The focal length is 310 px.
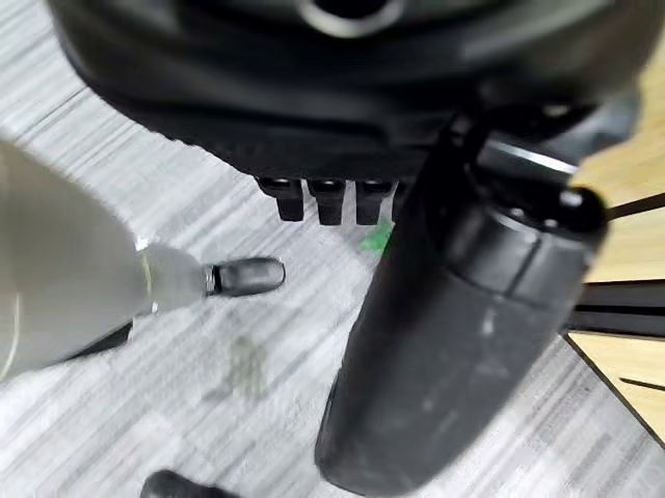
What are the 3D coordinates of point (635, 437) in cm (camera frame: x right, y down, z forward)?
(63.1, 39.0, 69.0)

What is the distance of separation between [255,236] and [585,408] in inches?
30.91

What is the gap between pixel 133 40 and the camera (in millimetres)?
42

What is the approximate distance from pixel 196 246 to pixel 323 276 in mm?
245

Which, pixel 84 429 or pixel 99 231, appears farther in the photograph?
pixel 84 429

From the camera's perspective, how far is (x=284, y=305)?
605 millimetres

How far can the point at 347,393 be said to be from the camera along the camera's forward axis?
0.069 metres

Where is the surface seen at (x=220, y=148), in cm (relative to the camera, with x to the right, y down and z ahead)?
(-2.8, -2.5, 6.9)

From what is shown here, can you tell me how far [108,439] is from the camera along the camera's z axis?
0.548 metres

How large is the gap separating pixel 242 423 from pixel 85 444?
269 millimetres

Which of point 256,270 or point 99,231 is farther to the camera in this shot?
point 256,270

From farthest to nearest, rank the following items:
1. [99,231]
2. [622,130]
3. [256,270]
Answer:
[256,270] > [99,231] > [622,130]

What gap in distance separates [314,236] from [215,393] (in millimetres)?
344

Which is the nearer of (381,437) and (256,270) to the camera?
(381,437)

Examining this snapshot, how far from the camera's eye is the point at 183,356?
57.3 cm

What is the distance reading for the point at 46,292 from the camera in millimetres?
120

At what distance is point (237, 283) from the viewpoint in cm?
52.1

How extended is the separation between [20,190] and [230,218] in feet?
1.681

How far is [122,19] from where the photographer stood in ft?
0.133

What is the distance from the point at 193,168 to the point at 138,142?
11.8cm

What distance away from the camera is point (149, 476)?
0.547 m

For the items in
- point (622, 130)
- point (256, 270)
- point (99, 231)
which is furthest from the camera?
point (256, 270)

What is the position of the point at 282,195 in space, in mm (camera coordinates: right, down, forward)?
(-28, -27, 130)
